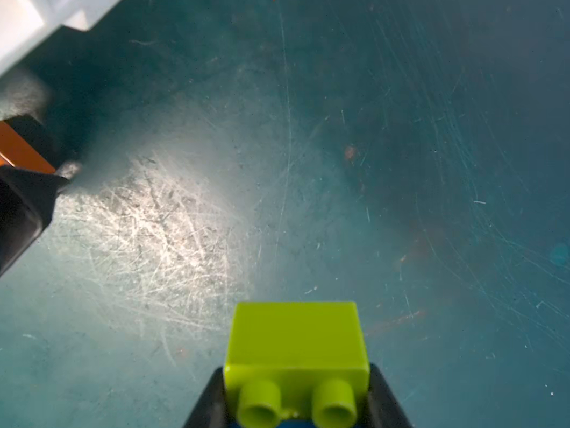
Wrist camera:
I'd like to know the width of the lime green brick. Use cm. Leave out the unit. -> 3.2
